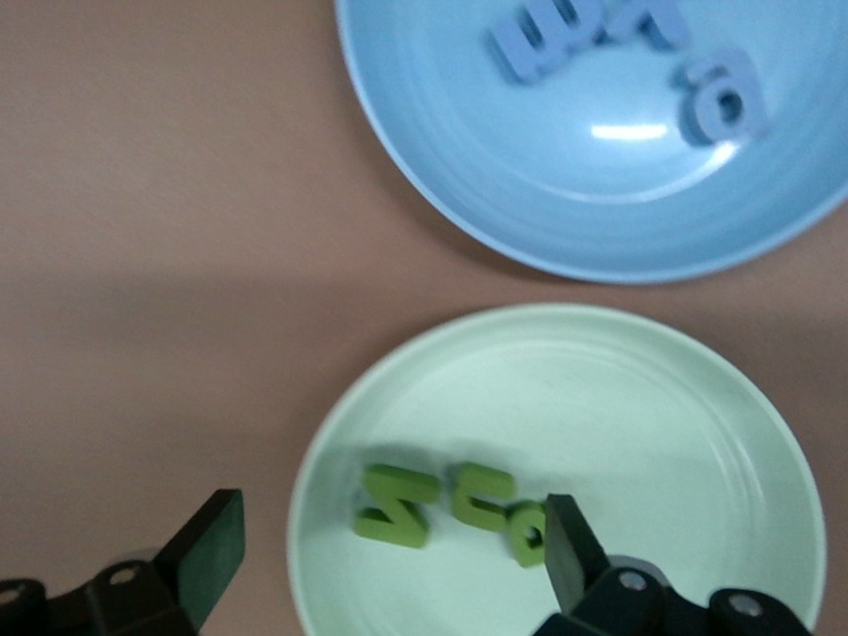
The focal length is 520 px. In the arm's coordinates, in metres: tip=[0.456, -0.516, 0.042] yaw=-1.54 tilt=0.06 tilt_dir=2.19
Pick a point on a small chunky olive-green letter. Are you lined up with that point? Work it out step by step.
Small chunky olive-green letter: at (399, 524)
Where the gripper would land: (408, 462)
Gap right in the image ≈ -0.005 m
Gap up in the image ≈ -0.024 m
Image right, in the arm's axes = (cos(yaw), sin(yaw)) = (cos(-1.54), sin(-1.54)) = (0.031, -1.000)
Image up, in the arm's axes = (-sin(yaw), cos(yaw)) = (1.000, 0.031)
Move = gap right × image right + gap up × image up = -0.005 × (0.031, -1.000) + (-0.024) × (1.000, 0.031) = (-0.024, 0.004) m
Target = tip + move = (0.456, -0.516) + (-0.024, 0.004) = (0.432, -0.512) m
Distance to move = √((-0.024)² + 0.004²) = 0.024 m
Lined up (within 0.02 m)? 0.024 ≥ 0.02, so no
